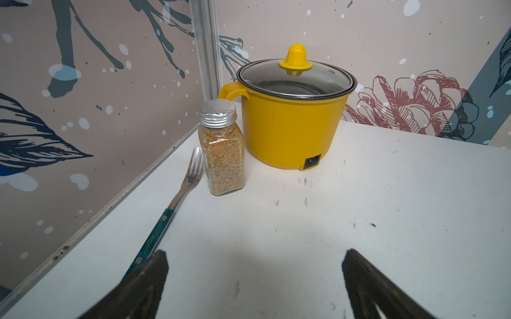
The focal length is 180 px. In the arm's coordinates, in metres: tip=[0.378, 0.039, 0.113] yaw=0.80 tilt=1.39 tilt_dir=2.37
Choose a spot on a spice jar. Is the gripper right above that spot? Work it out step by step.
Spice jar: at (222, 149)
Going straight down, the gripper lands at: (250, 316)
Gap right in the picture ≈ -0.036 m
Gap up in the picture ≈ 0.123 m
Picture right, in the arm's axes = (cos(yaw), sin(yaw)) = (cos(0.80), sin(0.80)) = (0.697, 0.717)
Picture up, in the arm's axes = (-sin(yaw), cos(yaw)) = (-0.717, 0.697)
Move = gap right * picture right + gap up * picture up = -0.036 * (0.697, 0.717) + 0.123 * (-0.717, 0.697) = (-0.113, 0.060) m
Goal = tip + move = (0.378, 0.039) + (-0.113, 0.060) = (0.265, 0.099) m
Distance to move = sqrt((-0.113)^2 + 0.060^2) = 0.128 m
Lined up (within 0.02 m)? 0.128 >= 0.02, so no
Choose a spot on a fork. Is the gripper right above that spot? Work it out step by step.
Fork: at (177, 198)
Going straight down, the gripper lands at: (250, 316)
Gap right in the picture ≈ -0.103 m
Gap up in the picture ≈ 0.117 m
Picture right, in the arm's axes = (cos(yaw), sin(yaw)) = (cos(0.80), sin(0.80)) = (0.697, 0.717)
Picture up, in the arm's axes = (-sin(yaw), cos(yaw)) = (-0.717, 0.697)
Move = gap right * picture right + gap up * picture up = -0.103 * (0.697, 0.717) + 0.117 * (-0.717, 0.697) = (-0.156, 0.008) m
Goal = tip + move = (0.378, 0.039) + (-0.156, 0.008) = (0.222, 0.047) m
Distance to move = sqrt((-0.156)^2 + 0.008^2) = 0.156 m
Lined up (within 0.02 m)? 0.156 >= 0.02, so no
